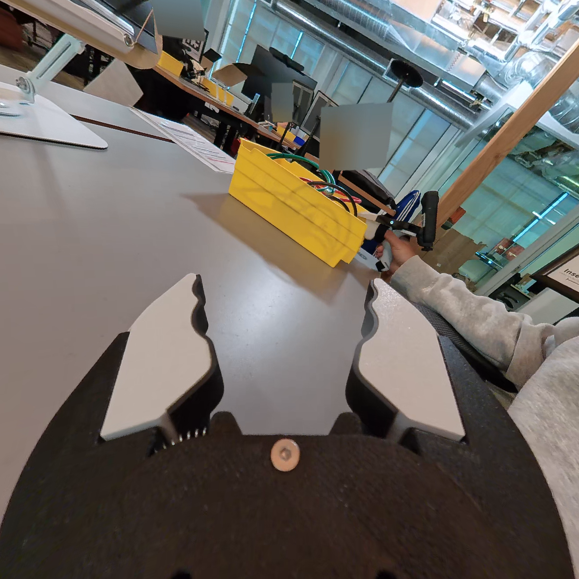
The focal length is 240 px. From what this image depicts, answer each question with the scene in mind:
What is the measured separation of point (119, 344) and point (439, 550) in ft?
0.307

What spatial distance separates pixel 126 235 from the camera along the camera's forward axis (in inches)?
9.65

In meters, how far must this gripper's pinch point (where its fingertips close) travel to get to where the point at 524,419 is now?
0.272

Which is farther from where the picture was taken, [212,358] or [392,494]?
[212,358]

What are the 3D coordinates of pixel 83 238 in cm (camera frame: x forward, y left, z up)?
(21.4, 18.2, 4.4)

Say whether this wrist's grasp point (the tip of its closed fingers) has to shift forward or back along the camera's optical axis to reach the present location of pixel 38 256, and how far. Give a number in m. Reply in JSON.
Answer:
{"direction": "forward", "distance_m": 0.035}

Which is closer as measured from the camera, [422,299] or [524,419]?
[524,419]

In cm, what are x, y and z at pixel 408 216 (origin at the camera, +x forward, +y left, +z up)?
(203.2, -99.2, 60.7)

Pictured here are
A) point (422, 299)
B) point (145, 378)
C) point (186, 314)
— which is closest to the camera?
point (145, 378)

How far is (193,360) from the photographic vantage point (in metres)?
0.075

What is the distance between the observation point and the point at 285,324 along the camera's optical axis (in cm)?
26.8

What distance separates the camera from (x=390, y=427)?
0.064 metres

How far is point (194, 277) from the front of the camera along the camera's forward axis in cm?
11.8

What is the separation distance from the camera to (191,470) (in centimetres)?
4.8

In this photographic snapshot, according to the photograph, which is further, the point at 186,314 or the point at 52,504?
the point at 186,314

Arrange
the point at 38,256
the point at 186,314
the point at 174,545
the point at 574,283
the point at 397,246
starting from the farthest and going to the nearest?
the point at 574,283 → the point at 397,246 → the point at 38,256 → the point at 186,314 → the point at 174,545

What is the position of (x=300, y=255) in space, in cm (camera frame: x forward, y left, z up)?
(44.0, -1.9, 6.1)

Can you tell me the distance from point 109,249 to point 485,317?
0.535 m

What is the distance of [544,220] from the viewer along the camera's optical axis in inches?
189.84

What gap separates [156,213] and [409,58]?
594.4 cm

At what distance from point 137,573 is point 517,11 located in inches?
210.03

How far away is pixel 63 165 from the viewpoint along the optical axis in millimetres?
283

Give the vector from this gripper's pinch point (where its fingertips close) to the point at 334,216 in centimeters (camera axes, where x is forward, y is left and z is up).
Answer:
(29.4, -8.3, 12.3)

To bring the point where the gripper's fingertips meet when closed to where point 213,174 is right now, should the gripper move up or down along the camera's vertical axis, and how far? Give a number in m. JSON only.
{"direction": "up", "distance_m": 0.249}

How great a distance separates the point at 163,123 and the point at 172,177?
1.210 feet

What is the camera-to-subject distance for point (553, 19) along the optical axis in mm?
2059

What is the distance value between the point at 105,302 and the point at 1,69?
21.57 inches
